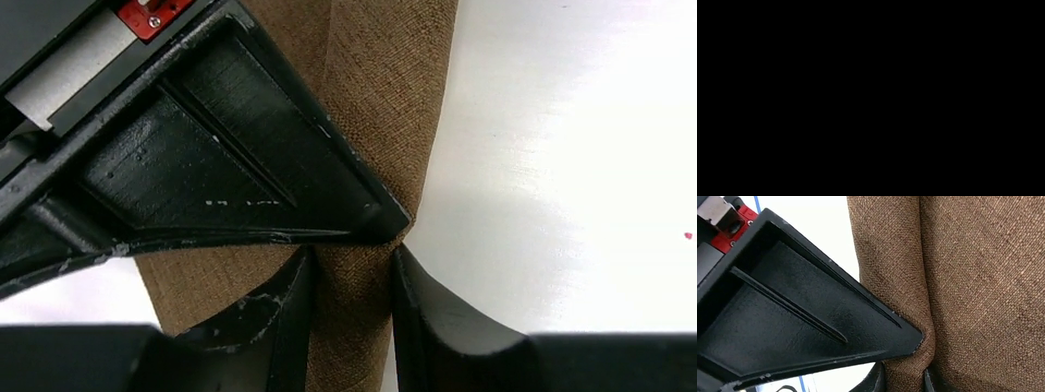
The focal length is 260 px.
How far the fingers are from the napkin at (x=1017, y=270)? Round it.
3 inches.
